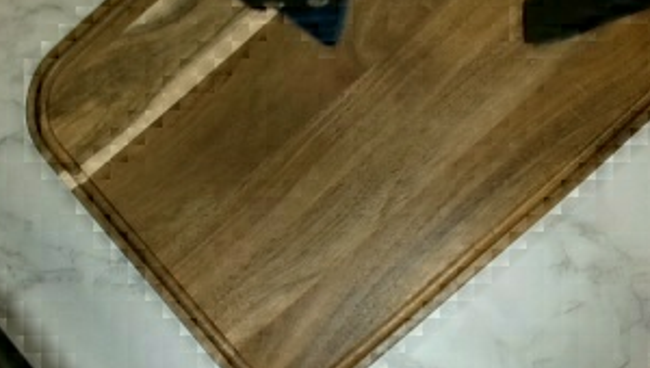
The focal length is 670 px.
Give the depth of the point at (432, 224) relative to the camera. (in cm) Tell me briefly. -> Close to 44.9 centimetres.
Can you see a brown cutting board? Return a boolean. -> True
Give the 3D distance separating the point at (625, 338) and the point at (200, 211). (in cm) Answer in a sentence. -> I get 29.7 centimetres.
